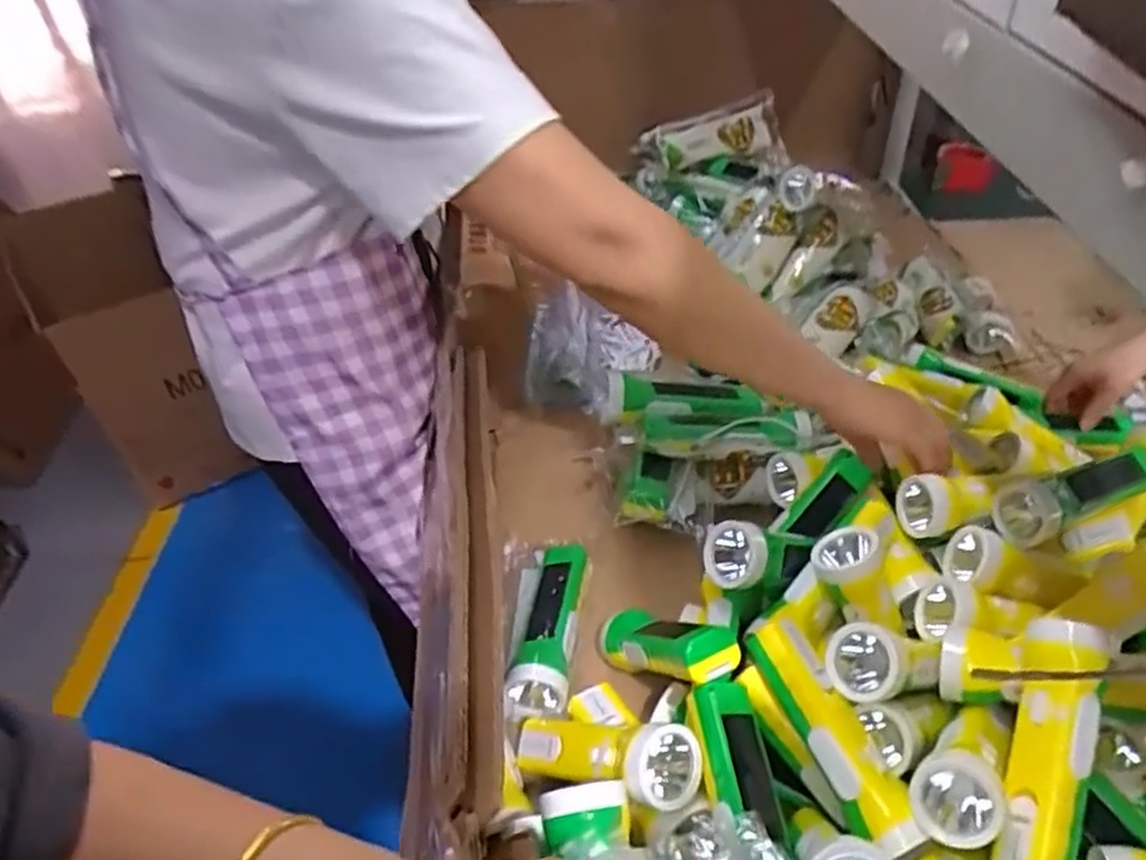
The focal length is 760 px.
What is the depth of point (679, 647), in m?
0.577
